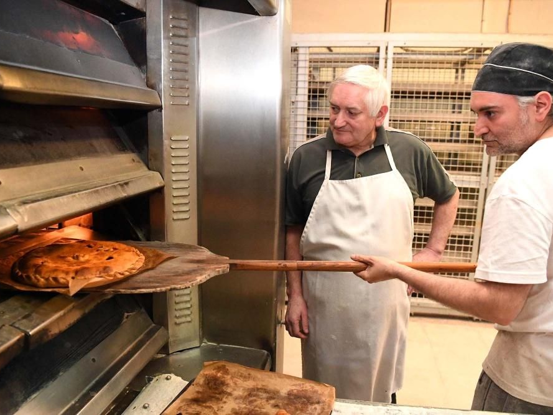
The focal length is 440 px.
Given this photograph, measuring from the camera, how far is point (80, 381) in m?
1.03

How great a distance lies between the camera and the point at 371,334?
1.67 metres

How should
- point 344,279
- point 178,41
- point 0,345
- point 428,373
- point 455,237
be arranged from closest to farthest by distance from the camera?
point 0,345, point 178,41, point 344,279, point 428,373, point 455,237

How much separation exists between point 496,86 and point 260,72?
2.41 feet

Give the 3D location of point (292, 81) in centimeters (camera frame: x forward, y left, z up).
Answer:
(318, -11, 92)

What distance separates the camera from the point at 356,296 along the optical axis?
5.45 ft

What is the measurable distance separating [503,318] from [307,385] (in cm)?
52

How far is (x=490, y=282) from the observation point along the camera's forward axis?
1.09m

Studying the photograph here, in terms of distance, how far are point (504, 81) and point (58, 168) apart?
112 cm

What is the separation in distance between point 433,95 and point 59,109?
9.05 feet

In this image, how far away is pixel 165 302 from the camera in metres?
1.43

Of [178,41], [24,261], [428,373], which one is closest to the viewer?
[24,261]

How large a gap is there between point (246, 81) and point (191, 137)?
27 cm

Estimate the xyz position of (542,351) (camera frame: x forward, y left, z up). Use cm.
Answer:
(116, -70, -38)

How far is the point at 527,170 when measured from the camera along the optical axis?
1037 millimetres

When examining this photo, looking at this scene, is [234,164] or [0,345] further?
[234,164]

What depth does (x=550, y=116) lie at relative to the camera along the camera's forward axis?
3.70 ft

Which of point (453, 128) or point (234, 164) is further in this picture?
point (453, 128)

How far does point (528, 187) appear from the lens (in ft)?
3.36

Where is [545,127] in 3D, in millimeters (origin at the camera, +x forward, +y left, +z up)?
(1142, -702, 209)

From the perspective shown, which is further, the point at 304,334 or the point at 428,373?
the point at 428,373

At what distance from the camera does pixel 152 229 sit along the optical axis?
4.62ft

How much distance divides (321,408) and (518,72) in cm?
95
